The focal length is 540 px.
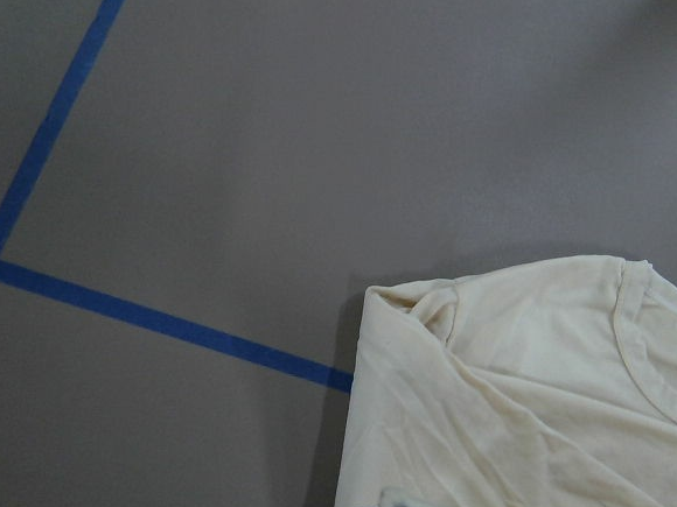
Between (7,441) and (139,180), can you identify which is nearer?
(7,441)

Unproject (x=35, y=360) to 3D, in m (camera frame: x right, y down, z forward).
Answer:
(-0.143, 0.051, 0.257)

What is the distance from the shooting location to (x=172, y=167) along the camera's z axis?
291 millimetres

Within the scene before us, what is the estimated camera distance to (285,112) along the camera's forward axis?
0.31 m

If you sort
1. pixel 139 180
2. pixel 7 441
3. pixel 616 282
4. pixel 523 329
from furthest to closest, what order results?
1. pixel 616 282
2. pixel 523 329
3. pixel 139 180
4. pixel 7 441

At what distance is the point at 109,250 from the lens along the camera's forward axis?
0.903 ft

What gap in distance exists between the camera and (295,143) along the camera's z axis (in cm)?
30.9

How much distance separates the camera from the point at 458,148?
0.33m

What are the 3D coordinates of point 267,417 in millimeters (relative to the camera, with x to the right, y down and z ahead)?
(-36, 83, 276)

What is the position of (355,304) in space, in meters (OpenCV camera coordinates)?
(0.009, 0.028, 0.298)

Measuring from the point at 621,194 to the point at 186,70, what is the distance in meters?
0.28

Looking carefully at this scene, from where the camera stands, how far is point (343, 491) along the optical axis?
10.57 inches

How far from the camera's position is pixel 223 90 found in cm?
30.6

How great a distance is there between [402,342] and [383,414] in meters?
0.04

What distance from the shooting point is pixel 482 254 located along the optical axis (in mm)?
322

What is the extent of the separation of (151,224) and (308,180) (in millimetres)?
88

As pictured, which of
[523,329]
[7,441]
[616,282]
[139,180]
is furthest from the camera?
[616,282]

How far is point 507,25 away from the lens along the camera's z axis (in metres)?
0.36

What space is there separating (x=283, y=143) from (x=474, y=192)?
0.389 feet

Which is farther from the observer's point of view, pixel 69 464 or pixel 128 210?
pixel 128 210

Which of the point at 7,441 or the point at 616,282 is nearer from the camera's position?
the point at 7,441

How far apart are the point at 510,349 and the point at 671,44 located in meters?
0.26

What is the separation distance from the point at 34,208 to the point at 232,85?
0.401ft
